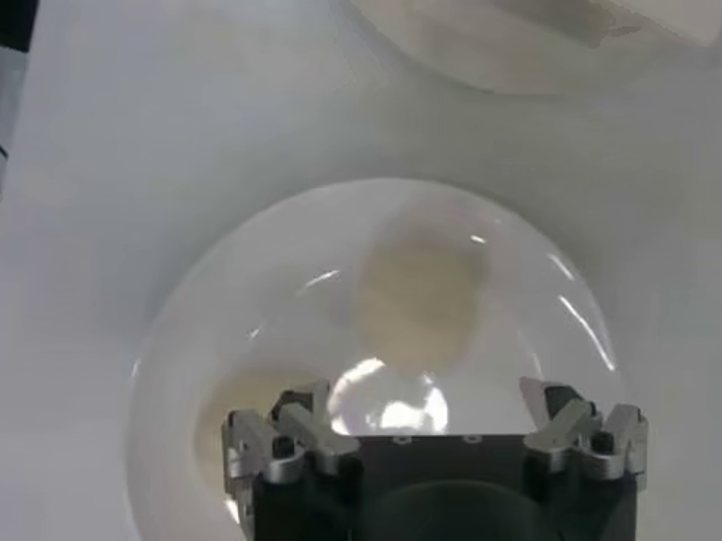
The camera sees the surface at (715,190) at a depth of 33.6 cm.
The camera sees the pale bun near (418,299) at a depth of 30.9 cm.
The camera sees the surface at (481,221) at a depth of 29.9 cm.
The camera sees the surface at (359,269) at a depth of 30.3 cm.
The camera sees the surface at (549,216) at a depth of 32.4 cm.
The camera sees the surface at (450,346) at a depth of 31.4 cm.
